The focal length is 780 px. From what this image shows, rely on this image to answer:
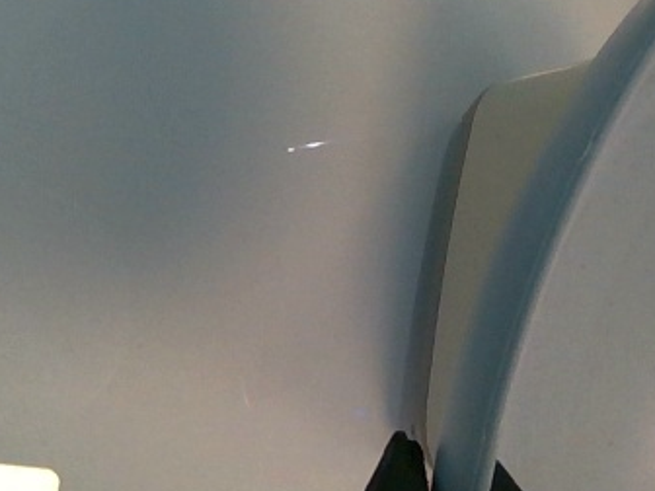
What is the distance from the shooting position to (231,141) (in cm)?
39.5

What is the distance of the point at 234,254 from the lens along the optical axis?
391mm

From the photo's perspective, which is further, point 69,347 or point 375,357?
point 375,357

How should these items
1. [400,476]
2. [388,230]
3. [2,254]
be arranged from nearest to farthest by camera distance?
1. [400,476]
2. [2,254]
3. [388,230]

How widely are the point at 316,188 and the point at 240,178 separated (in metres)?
0.046

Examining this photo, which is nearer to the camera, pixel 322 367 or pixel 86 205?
pixel 86 205

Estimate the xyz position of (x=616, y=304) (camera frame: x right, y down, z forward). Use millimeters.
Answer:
(46, 9, 120)

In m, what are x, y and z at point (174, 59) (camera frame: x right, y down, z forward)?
(-0.073, -0.088, 0.381)

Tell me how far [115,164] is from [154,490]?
0.493ft

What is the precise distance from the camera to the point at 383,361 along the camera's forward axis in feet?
1.444

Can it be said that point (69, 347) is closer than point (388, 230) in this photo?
Yes

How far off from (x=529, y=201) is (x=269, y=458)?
33.5 centimetres

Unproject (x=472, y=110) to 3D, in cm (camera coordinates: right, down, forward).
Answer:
(9.2, -8.5, 49.3)

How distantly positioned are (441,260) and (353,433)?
0.391 feet

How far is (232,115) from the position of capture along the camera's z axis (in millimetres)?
397

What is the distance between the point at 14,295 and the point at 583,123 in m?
0.294

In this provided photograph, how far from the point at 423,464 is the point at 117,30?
322 mm

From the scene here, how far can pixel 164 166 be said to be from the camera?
373 mm

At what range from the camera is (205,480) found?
372mm

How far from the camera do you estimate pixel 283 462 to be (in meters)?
0.398

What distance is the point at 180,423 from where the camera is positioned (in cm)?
36.7

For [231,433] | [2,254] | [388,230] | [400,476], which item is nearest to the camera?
[400,476]

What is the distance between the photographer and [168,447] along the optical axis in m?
0.362
